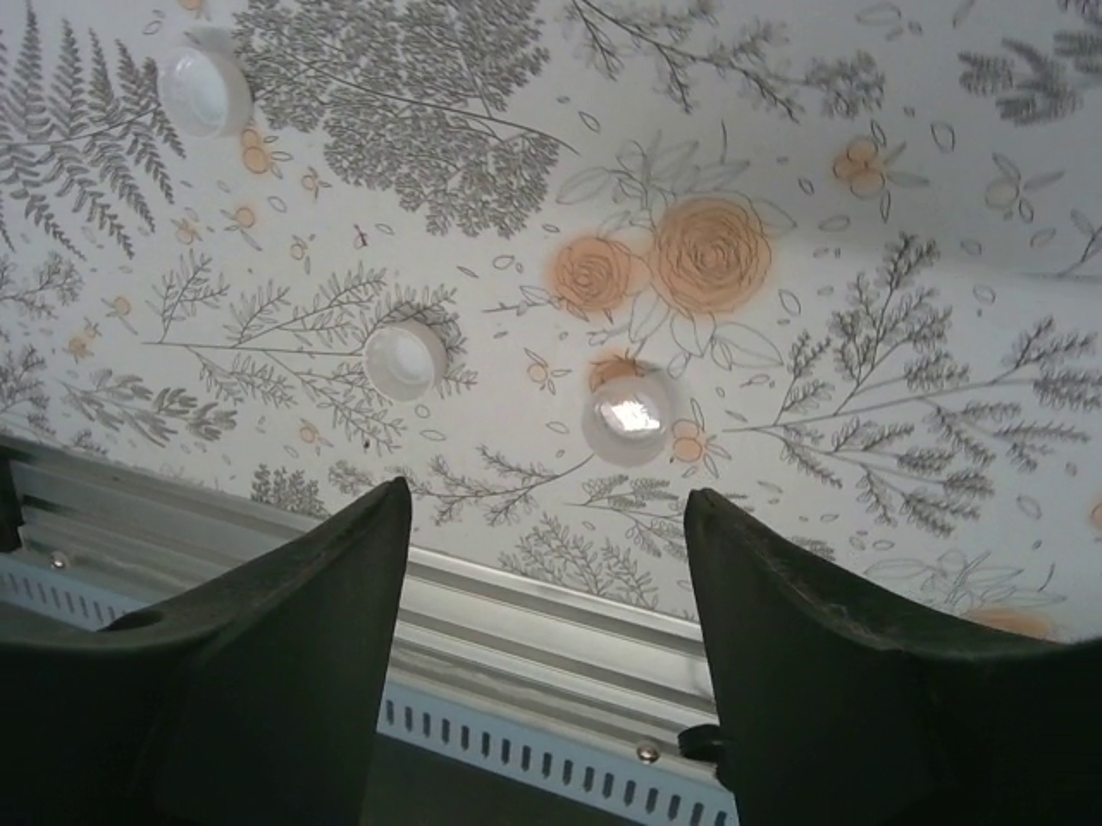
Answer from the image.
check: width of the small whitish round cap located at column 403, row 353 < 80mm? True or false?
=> True.
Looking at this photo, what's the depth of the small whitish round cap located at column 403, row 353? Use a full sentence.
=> Looking through the camera, the small whitish round cap located at column 403, row 353 is about 268mm away.
